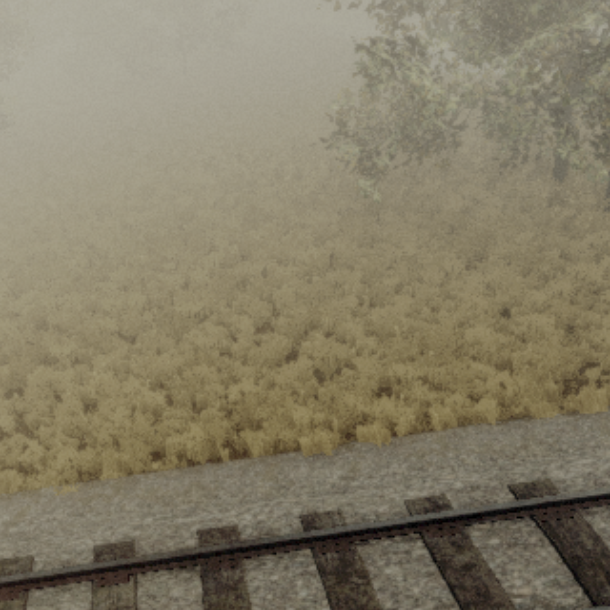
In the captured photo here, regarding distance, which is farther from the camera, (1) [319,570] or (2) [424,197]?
(2) [424,197]

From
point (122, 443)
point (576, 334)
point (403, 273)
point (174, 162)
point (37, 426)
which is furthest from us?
point (174, 162)

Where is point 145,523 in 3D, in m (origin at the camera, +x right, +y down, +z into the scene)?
(-2.21, 3.04, 7.99)

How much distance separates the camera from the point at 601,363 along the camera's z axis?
11790 millimetres

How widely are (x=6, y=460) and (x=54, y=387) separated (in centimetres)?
231

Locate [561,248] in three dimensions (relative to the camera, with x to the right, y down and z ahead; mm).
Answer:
(5842, -1221, 16087)

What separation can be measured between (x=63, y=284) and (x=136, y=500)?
865cm

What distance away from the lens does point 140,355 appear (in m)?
13.0

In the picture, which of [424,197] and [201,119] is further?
[201,119]

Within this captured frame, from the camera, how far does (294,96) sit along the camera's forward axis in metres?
34.6

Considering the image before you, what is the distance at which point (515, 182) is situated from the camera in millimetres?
20036

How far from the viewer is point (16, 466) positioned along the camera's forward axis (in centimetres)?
970

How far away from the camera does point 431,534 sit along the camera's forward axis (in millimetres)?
7785

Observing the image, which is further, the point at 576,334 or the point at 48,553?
the point at 576,334

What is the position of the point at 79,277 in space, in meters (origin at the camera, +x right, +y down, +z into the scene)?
(-6.38, -0.79, 16.47)

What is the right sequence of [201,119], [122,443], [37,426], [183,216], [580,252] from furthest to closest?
1. [201,119]
2. [183,216]
3. [580,252]
4. [37,426]
5. [122,443]

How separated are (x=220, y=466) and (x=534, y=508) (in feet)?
14.1

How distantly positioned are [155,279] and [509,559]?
11.2 meters

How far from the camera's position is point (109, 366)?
12.4 m

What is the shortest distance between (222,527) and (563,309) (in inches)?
328

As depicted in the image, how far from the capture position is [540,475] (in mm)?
8817

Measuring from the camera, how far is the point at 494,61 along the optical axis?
19.2m
